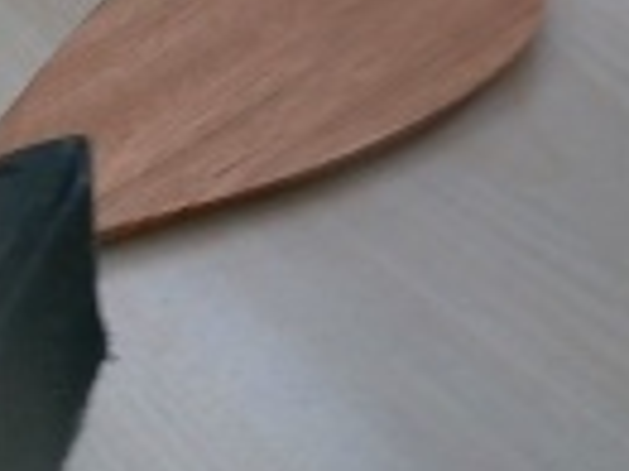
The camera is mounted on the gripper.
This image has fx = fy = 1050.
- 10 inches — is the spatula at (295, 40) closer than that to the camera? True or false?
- true
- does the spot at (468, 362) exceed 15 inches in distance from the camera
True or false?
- false
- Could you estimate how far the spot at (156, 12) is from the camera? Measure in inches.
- 8.1 inches.
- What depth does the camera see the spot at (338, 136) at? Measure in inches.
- 7.2 inches from the camera.
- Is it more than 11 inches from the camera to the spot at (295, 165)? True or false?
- false
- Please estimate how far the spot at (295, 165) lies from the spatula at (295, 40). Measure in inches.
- I'd say 1.2 inches.
